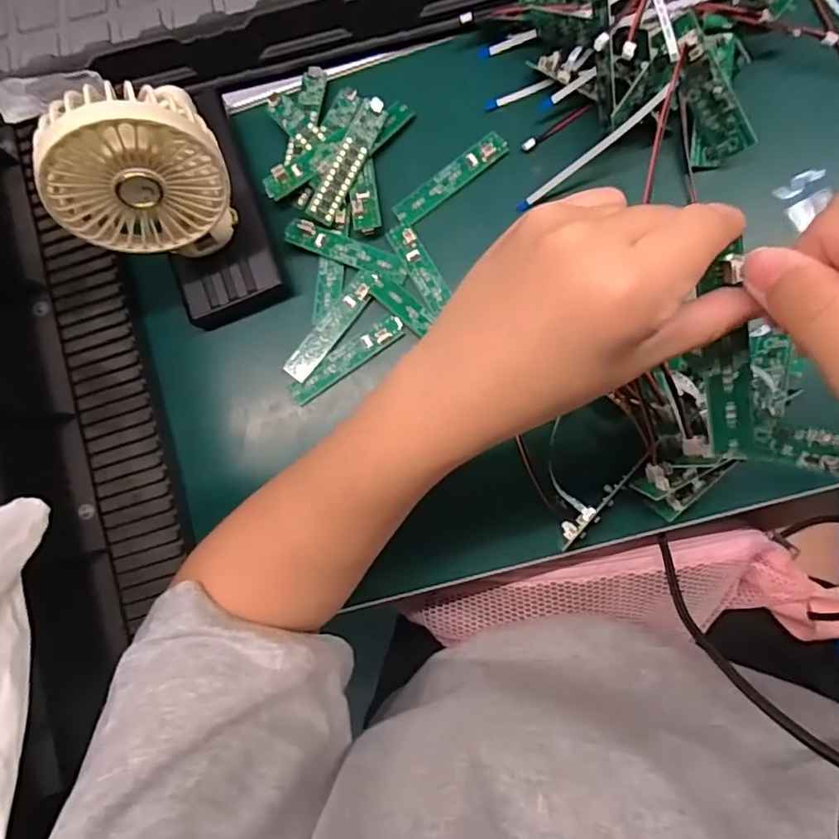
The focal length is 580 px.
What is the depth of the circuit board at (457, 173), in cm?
37.7
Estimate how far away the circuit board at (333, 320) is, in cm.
37.5
